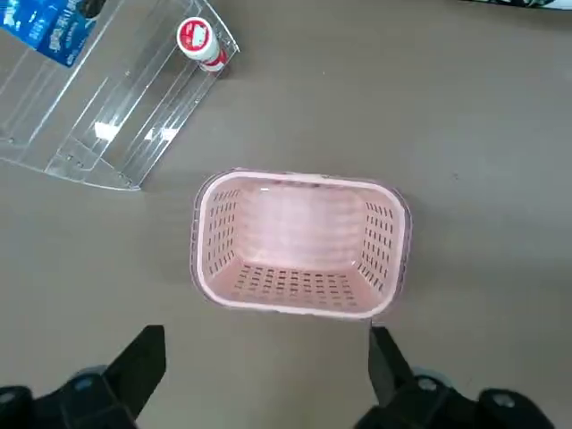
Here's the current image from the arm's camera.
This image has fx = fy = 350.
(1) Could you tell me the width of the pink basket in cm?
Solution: 19.9
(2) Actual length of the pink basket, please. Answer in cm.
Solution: 29.9
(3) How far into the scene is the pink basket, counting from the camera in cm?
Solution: 65.2
